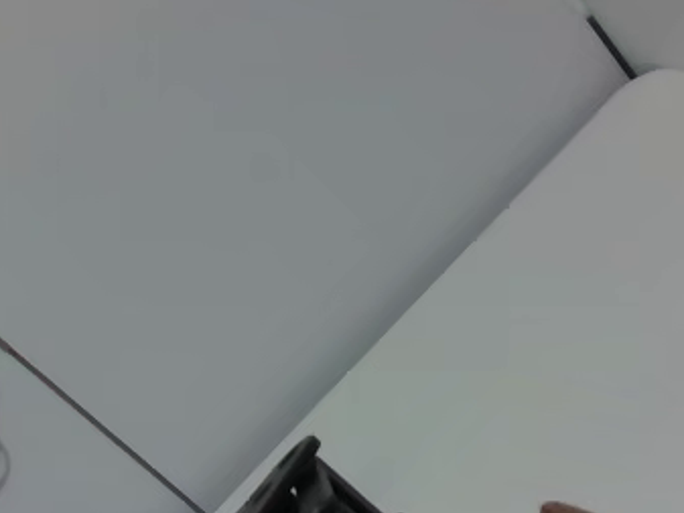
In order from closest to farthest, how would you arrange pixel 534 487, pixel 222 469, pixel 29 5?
pixel 534 487, pixel 29 5, pixel 222 469

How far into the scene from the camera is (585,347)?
641mm

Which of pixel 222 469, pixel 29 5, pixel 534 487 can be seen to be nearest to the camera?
pixel 534 487

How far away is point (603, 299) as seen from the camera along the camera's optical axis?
26.11 inches

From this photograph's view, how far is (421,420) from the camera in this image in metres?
0.695

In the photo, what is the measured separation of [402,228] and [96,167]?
20.5 cm

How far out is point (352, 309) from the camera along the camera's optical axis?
803 mm

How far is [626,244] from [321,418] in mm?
217

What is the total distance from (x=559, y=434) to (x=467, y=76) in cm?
28.5

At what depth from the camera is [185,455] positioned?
0.780 meters

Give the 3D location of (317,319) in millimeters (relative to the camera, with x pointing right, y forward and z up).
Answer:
(-16, 796, -41)

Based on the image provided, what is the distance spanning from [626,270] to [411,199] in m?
0.179

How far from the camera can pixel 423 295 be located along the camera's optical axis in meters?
0.797

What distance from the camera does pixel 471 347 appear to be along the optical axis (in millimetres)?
714

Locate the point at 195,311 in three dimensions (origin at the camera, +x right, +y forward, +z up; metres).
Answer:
(-0.091, 0.765, -0.034)

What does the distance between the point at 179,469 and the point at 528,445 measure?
0.261 meters

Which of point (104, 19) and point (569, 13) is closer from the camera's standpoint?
point (104, 19)

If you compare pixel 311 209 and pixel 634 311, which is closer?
pixel 634 311

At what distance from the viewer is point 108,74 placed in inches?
28.28

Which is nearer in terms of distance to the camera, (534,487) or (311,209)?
(534,487)

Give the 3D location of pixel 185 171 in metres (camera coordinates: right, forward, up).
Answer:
(-0.095, 0.746, 0.052)

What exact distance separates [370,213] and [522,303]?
0.131 meters

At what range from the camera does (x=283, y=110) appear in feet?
2.503
